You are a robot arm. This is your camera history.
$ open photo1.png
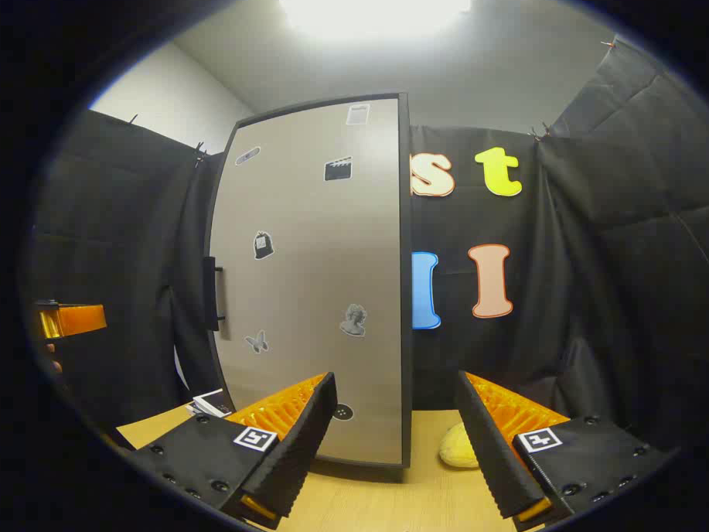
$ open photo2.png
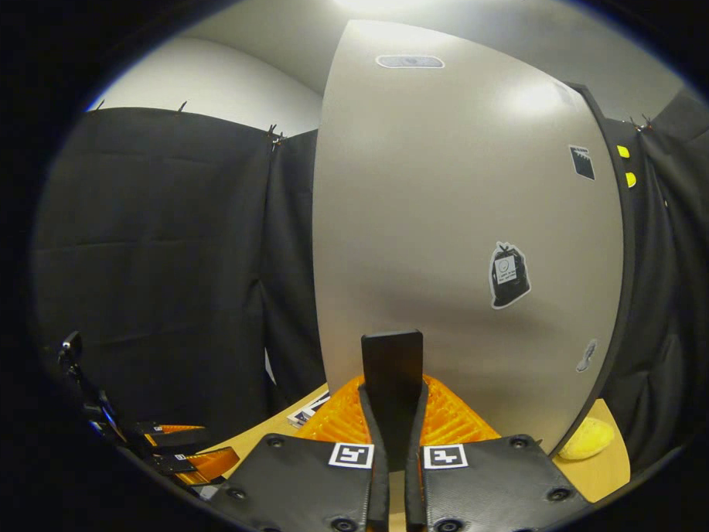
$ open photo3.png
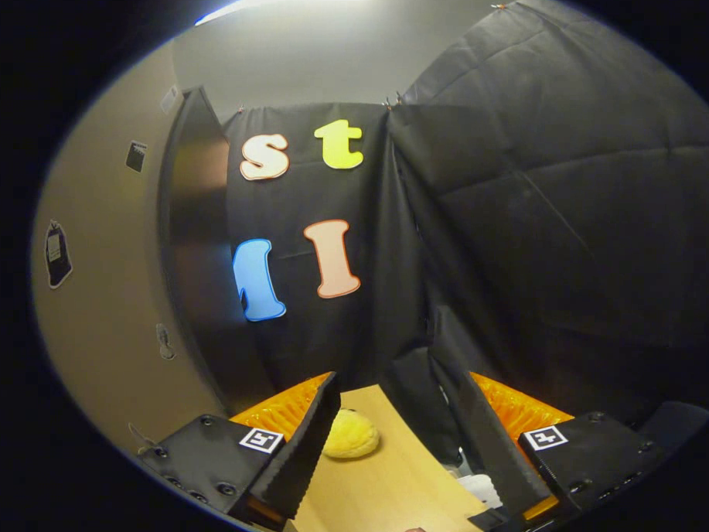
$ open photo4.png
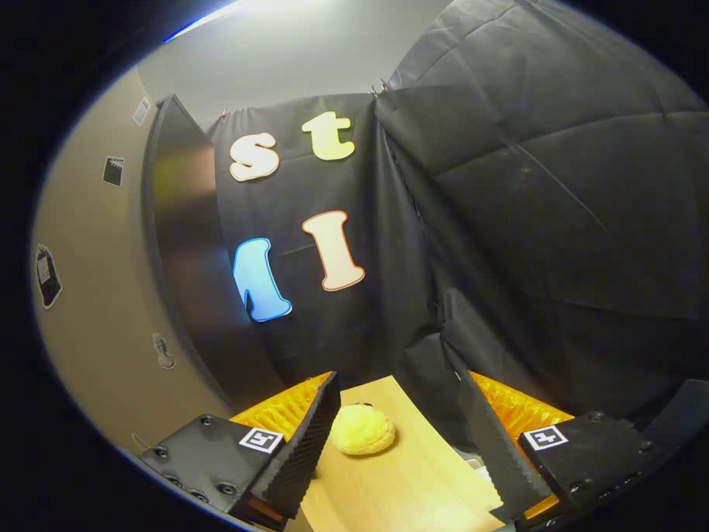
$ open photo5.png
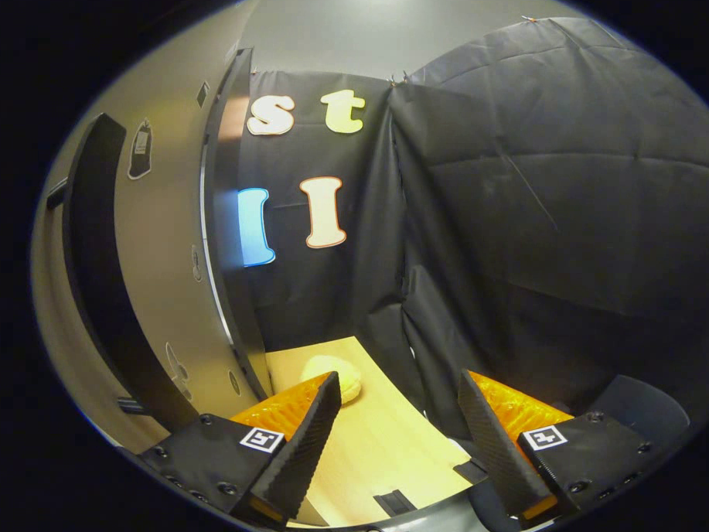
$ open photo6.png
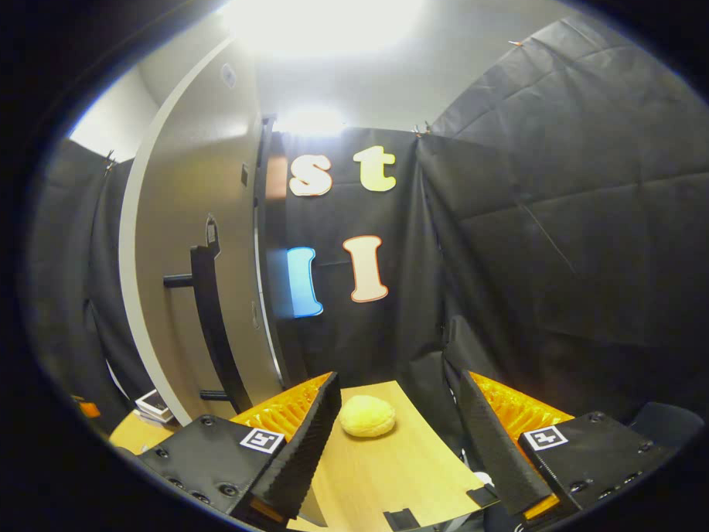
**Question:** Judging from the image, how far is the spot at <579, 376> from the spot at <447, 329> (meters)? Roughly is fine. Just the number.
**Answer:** 0.60

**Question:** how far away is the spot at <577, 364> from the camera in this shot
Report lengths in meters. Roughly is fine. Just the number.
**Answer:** 0.37

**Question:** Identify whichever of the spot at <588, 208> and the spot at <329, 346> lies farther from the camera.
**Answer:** spot at <329, 346>

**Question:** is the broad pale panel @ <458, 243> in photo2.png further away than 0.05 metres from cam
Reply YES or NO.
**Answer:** YES

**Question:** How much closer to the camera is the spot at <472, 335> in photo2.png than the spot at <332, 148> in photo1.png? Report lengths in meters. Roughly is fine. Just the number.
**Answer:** 0.25

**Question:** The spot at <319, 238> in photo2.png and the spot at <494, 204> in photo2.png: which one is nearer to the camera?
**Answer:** spot at <494, 204> in photo2.png

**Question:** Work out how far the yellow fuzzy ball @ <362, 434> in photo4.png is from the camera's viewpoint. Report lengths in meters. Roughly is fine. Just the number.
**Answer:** 0.41

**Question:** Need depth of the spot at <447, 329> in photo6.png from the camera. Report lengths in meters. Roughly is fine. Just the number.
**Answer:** 0.93

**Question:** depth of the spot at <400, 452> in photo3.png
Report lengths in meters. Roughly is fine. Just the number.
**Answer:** 0.41

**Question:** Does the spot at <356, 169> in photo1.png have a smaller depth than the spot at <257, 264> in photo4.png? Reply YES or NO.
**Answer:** YES

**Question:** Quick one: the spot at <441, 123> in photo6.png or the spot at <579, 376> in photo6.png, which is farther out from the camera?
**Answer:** spot at <441, 123> in photo6.png

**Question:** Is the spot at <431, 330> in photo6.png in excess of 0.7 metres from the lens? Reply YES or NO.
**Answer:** YES

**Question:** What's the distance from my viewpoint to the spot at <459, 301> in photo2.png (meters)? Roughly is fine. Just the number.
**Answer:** 0.12

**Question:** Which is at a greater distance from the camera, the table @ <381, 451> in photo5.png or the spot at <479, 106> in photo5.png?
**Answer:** spot at <479, 106> in photo5.png

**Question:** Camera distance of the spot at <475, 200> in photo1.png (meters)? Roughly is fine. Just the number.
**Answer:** 0.95

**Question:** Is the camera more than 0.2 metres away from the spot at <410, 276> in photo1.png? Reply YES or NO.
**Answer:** YES

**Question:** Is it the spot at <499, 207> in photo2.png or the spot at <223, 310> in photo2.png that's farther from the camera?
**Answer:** spot at <223, 310> in photo2.png

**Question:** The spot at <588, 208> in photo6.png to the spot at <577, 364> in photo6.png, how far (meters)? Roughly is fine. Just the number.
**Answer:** 0.43

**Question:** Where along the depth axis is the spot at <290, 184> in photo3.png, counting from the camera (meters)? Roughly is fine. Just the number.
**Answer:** 0.85

